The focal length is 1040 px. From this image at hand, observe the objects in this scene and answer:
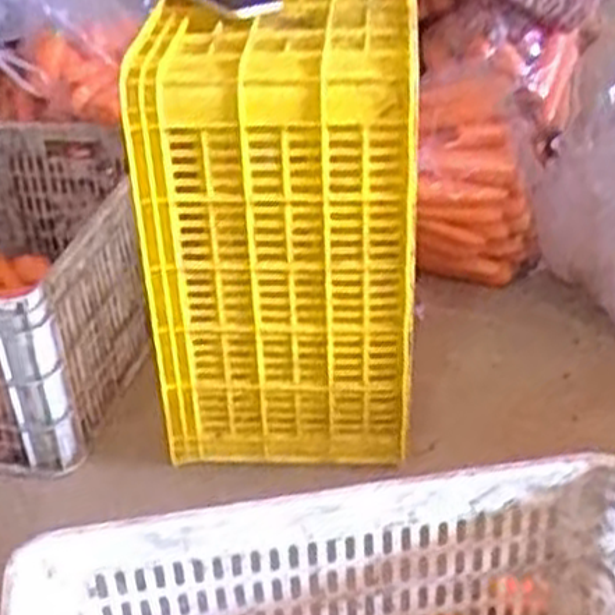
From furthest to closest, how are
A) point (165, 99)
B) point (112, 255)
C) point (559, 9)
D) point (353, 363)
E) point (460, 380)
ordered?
point (559, 9) → point (460, 380) → point (112, 255) → point (353, 363) → point (165, 99)

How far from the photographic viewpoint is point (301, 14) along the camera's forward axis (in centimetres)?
119.7

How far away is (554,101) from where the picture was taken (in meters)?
1.86

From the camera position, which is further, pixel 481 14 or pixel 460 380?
pixel 481 14

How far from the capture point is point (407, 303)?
117.5cm

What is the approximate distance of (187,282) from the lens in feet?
3.84

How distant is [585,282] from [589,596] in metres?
0.68

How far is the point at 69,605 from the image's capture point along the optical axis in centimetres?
86.0

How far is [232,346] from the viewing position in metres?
1.22

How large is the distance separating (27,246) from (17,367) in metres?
0.57

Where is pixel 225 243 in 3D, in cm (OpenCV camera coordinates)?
(-9.0, -7.0, 114.8)

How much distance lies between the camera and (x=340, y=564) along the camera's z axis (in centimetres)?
89.2

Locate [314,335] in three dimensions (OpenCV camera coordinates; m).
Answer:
(0.008, 0.032, 1.203)

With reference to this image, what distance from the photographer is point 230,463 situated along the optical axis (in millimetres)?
1291

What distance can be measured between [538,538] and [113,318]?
744mm

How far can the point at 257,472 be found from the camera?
129.3cm

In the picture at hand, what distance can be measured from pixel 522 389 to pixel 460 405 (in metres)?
0.09

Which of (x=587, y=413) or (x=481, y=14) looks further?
(x=481, y=14)

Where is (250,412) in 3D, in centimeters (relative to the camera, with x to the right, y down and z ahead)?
(-7.0, 12.8, 126.6)

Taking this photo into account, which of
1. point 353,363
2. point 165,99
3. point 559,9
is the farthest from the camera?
point 559,9

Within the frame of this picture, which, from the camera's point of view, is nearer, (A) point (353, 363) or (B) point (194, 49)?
(B) point (194, 49)

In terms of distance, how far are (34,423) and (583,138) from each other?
3.001ft

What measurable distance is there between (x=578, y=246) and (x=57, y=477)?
809 mm
